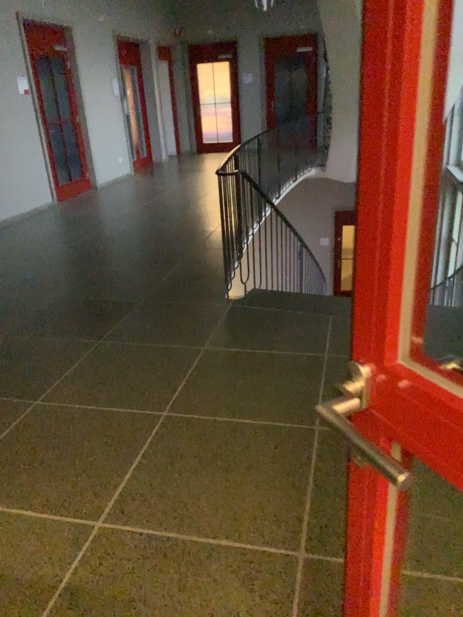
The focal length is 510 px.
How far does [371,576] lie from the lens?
0.74 metres

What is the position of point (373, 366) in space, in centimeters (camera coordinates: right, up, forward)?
(17, -8, 61)

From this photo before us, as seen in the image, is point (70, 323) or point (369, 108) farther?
point (70, 323)

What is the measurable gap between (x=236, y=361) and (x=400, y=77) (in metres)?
2.45

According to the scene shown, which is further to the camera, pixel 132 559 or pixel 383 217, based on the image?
pixel 132 559

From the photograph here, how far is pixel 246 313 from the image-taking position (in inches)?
137

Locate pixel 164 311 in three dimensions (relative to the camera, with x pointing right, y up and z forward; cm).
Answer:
(-47, -6, 359)

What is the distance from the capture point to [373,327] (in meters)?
0.60

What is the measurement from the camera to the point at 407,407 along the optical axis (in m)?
0.58

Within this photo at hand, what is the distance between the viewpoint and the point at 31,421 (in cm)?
243

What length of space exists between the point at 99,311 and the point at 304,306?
146 cm

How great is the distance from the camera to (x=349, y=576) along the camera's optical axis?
2.60ft

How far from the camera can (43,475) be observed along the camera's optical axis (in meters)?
2.08

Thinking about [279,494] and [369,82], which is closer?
[369,82]

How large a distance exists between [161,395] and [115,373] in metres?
0.37

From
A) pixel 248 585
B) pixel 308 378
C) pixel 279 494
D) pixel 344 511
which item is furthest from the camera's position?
pixel 308 378

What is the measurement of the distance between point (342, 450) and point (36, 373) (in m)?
1.75

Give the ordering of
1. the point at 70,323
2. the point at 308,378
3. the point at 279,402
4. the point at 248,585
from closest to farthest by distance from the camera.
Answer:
the point at 248,585
the point at 279,402
the point at 308,378
the point at 70,323

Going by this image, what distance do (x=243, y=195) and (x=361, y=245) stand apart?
10.5 ft

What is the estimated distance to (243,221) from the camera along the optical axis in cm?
360

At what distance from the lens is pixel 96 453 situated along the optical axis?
7.15 feet

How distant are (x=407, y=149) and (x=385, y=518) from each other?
0.49 m

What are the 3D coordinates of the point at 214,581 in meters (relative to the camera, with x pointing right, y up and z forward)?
(-0.05, -0.86, 1.57)
